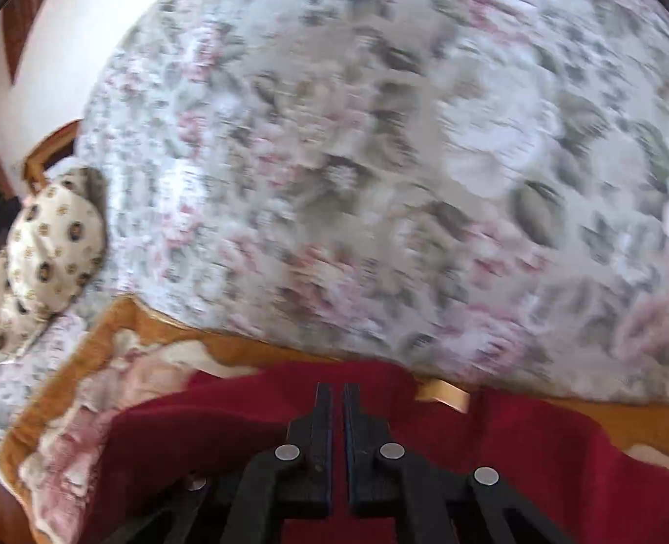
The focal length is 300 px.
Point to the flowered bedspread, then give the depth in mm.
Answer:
(378, 164), 238 mm

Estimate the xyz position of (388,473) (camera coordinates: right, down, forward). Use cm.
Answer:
(1.4, 5.0, 6.3)

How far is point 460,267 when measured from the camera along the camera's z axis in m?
0.221

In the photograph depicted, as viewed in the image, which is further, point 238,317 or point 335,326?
point 238,317

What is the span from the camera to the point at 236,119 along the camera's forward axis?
0.969 feet

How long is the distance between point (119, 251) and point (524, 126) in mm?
613

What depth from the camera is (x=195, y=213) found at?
0.352 m

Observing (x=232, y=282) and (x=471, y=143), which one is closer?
(x=471, y=143)

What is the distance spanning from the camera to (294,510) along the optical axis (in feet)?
0.183

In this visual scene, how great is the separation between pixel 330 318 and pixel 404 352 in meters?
0.079

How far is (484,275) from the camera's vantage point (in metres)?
0.213

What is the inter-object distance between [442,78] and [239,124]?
214mm

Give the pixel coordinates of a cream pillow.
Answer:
(41, 262)

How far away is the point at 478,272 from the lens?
215mm

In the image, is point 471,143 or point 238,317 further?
point 238,317

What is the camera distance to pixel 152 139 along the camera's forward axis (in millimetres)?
358

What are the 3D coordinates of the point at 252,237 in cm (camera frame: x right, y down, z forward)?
(-8.6, -3.8, 31.1)

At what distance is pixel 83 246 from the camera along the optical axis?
421 mm

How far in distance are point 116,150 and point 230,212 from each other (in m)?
0.325
